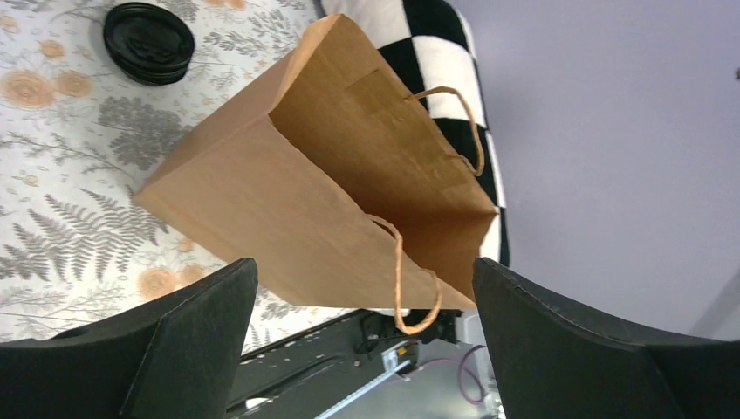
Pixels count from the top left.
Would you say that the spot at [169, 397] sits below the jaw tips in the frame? Yes
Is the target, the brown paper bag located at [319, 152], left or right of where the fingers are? Left
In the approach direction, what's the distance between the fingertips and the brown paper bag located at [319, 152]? 9.9 in
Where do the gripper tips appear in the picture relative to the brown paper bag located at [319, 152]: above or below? Below
